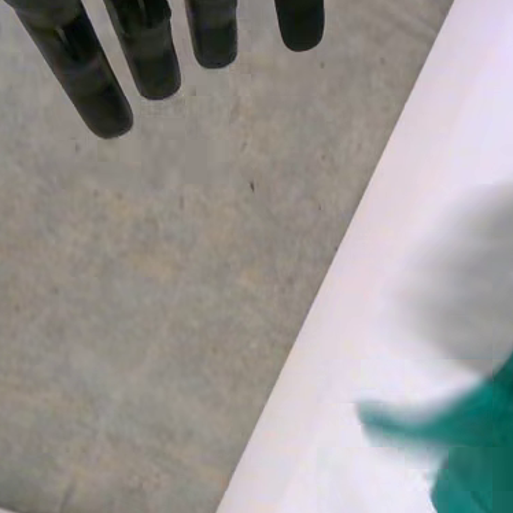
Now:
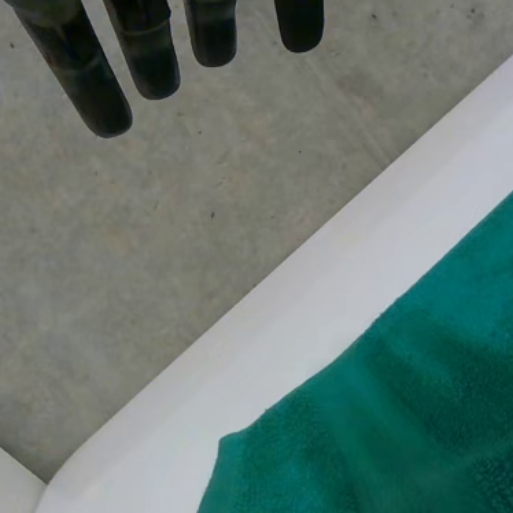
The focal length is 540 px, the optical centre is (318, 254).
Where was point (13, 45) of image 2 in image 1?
out of view
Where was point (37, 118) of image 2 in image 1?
[1, 157]
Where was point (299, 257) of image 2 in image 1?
[376, 190]
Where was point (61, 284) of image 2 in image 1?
[114, 339]
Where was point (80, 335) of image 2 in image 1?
[161, 388]
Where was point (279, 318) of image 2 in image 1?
[391, 271]
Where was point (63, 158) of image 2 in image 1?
[52, 191]
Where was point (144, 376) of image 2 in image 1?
[254, 405]
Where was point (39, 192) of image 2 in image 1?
[42, 243]
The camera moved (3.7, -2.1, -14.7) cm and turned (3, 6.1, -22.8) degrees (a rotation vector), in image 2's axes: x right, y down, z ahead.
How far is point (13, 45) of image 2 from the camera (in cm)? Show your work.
Match in image 1: out of view, so can't triangulate
Depth ~ 56.9 cm
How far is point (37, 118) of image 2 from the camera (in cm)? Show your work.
Match in image 1: (1, 157)
Lens distortion: small
Corrected for the turn = (1, 157) rotated by (-3, -6.1, 22.8) degrees = (-13, 47)
Disparity in y = 47 - 118 = -71 px
Pixels from centre = 47 - 254 = -207 px
Depth = (focal length * move down - pixels from centre * move ahead) / disparity = (540 * (-2.1) - (-207) * (-14.7)) / (-71) = (-1134 - 3042.9) / (-71) = -4176.9 / (-71) = 58.8 cm
